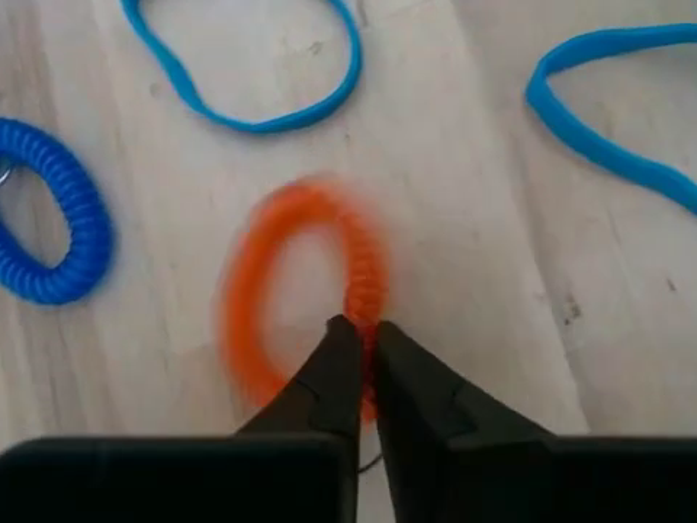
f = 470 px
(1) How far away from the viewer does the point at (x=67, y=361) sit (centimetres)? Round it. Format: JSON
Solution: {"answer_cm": 12}
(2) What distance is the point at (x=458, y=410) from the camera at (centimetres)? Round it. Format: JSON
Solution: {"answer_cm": 7}
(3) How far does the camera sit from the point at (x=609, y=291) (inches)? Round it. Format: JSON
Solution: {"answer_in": 4}
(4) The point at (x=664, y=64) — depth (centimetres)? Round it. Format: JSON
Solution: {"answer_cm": 9}
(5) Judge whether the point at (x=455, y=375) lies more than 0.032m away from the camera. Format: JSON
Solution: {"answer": true}
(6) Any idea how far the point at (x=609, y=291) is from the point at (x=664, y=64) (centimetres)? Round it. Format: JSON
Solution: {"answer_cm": 5}
